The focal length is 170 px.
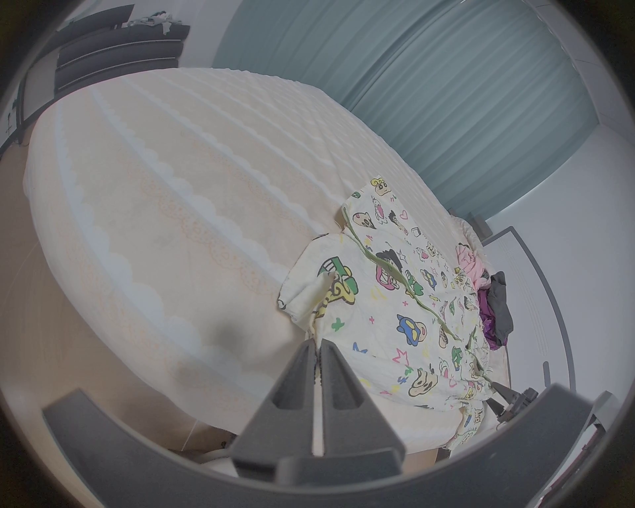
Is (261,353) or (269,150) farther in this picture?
(269,150)

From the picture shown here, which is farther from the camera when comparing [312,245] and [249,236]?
[312,245]

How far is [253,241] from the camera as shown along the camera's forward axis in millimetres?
135

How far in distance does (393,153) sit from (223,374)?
3.842 ft

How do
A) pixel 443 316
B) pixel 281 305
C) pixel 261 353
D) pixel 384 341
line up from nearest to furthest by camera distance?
1. pixel 261 353
2. pixel 281 305
3. pixel 384 341
4. pixel 443 316

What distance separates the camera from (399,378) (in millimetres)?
101

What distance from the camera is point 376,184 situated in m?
0.34

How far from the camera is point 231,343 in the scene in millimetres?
92

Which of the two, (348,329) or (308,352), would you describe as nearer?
(308,352)

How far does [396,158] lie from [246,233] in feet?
3.44

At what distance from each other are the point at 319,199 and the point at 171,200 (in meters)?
0.16

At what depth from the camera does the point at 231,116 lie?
8.32 inches

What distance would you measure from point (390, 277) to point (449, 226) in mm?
931

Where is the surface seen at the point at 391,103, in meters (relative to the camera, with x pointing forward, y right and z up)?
(1.005, 0.590, 1.187)

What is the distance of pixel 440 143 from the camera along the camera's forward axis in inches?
42.03

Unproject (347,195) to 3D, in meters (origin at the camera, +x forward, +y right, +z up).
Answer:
(0.267, 0.050, 0.095)

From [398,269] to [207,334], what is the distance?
22.8cm

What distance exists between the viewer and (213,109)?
19.7 cm

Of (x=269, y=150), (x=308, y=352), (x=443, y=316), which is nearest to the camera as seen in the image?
(x=308, y=352)

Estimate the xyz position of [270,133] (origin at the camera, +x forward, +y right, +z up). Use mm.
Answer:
(241, -75, 197)

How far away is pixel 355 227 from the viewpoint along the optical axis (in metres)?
0.22

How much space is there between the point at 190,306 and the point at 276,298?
0.06 meters

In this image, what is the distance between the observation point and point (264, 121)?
9.95 inches
